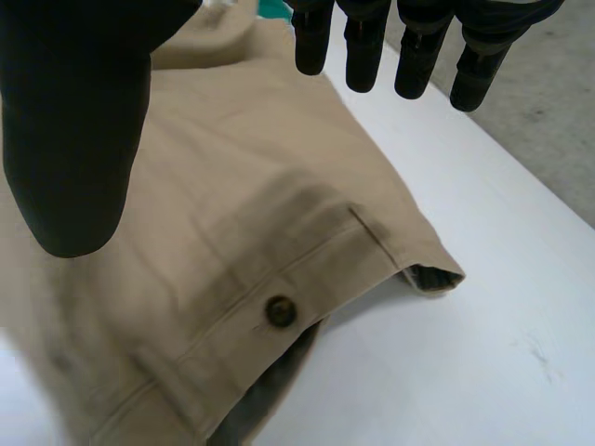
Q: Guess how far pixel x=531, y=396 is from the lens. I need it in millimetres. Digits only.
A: 305
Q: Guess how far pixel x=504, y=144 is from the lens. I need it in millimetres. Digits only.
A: 657
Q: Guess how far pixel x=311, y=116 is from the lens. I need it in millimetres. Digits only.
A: 399
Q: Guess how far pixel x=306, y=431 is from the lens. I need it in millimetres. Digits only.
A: 214
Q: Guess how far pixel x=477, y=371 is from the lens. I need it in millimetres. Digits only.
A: 298
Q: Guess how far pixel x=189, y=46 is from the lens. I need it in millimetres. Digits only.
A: 375
